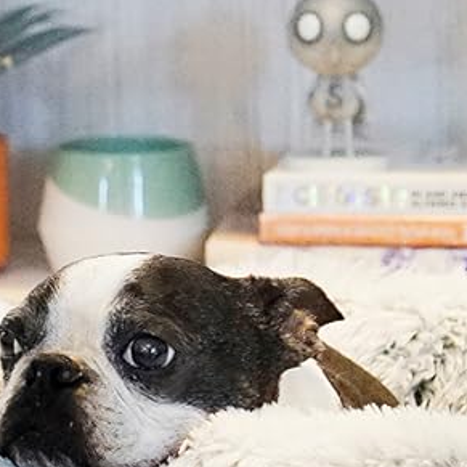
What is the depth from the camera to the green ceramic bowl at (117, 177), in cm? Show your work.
Edges: (47, 179), (203, 179)
Actual size parallel to the image plane ≈ 15.2 cm
Size in pixels = 203 - 47 = 156 px
Focal length ≈ 2080 px
Depth = focal length × actual size / size in pixels = 2080 × 15.2 / 156 = 202.7 cm
